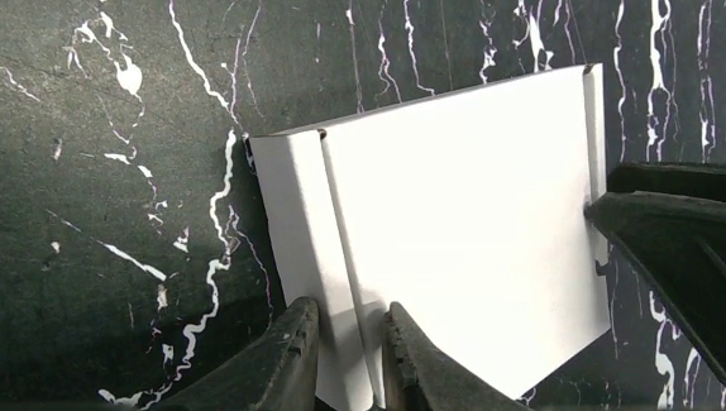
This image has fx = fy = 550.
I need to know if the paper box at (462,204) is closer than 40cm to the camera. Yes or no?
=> Yes
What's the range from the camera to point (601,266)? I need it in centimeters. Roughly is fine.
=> 22cm
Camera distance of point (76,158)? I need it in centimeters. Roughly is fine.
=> 13cm
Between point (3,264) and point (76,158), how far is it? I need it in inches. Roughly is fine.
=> 1in
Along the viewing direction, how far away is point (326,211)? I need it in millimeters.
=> 138mm
